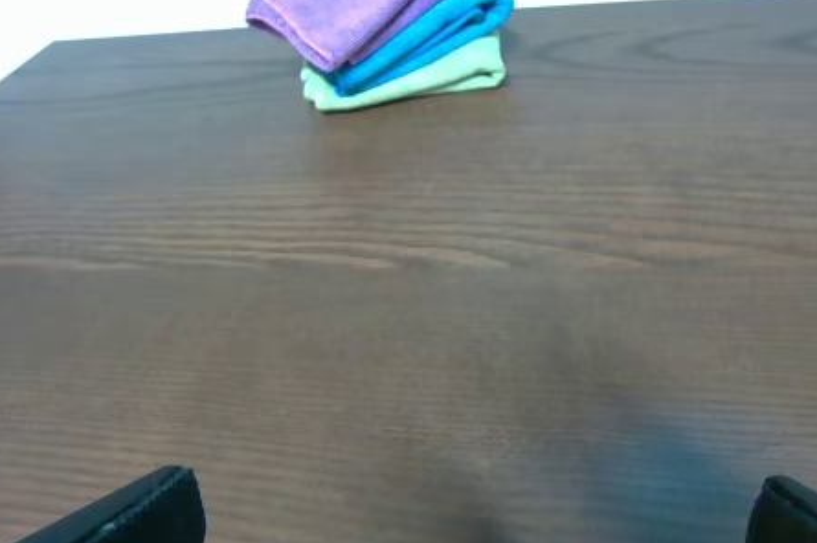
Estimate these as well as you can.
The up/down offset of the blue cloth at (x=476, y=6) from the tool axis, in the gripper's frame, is 0.07 m up.
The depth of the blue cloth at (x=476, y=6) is 0.44 m.
